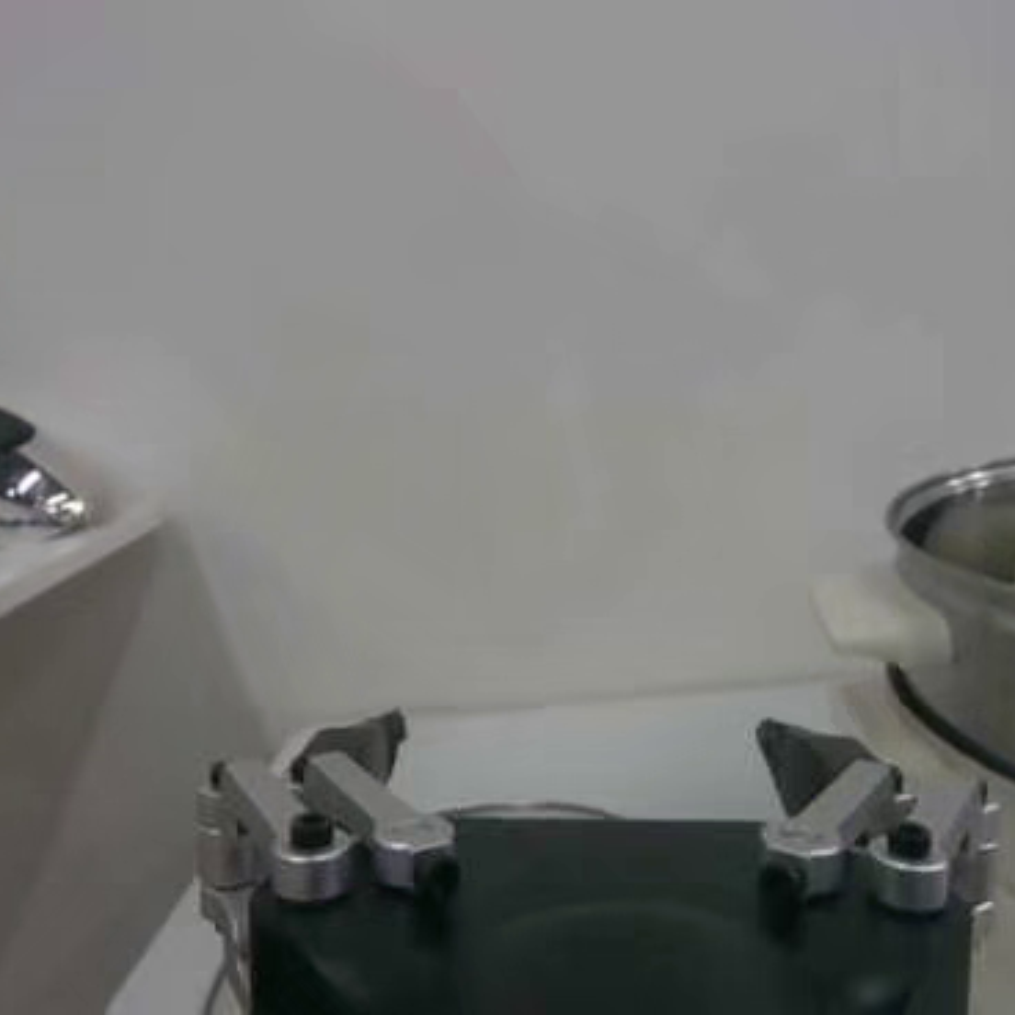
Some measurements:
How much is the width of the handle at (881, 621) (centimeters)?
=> 4.1 centimeters.
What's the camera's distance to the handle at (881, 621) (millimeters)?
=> 356 millimeters.
